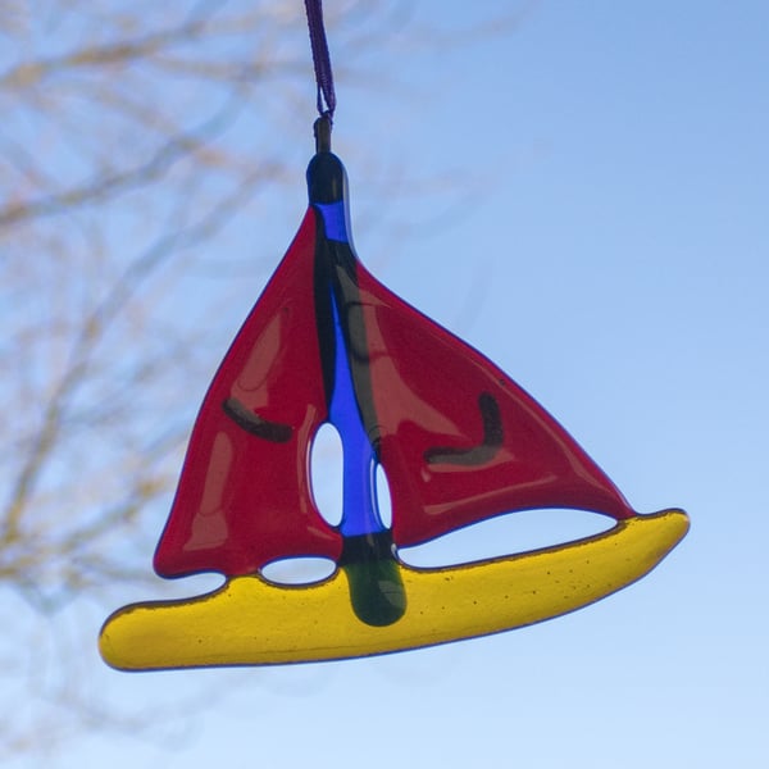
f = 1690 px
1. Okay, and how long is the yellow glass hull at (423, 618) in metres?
0.109m
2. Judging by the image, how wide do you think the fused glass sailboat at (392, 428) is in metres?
0.094m
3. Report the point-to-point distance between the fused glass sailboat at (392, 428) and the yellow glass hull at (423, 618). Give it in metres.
0.036m
